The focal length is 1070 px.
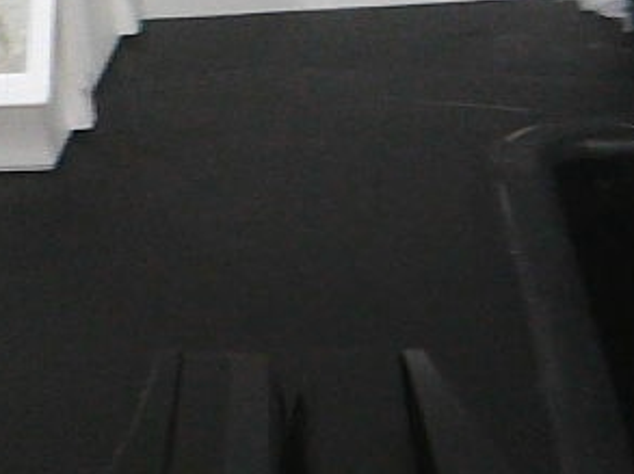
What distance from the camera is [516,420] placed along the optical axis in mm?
407

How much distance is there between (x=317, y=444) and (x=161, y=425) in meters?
0.015

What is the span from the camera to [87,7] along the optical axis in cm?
63.4

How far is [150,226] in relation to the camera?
0.535 meters

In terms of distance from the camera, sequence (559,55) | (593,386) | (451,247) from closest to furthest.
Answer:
(593,386) < (451,247) < (559,55)

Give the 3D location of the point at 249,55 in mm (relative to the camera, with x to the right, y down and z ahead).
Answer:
(-44, -120, 698)

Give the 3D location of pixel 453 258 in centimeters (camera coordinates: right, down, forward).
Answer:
(6.2, 1.0, 49.4)

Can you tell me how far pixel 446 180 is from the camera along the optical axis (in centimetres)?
55.0

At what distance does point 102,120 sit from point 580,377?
0.336 meters

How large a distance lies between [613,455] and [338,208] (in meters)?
0.195

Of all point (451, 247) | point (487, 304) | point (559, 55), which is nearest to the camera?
point (487, 304)

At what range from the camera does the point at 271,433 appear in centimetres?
9.9

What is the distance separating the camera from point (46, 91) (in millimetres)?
534

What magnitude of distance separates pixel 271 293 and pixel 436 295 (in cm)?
7.3

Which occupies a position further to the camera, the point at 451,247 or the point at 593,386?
the point at 451,247

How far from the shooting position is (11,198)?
567 mm

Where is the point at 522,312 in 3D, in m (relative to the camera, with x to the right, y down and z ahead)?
(0.087, 0.032, 0.458)

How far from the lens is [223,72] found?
676 millimetres

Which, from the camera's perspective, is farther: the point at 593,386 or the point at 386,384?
the point at 593,386

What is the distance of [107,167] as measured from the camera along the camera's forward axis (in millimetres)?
586

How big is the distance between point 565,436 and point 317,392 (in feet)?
1.019

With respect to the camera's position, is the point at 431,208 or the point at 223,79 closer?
the point at 431,208

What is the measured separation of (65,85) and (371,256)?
205mm
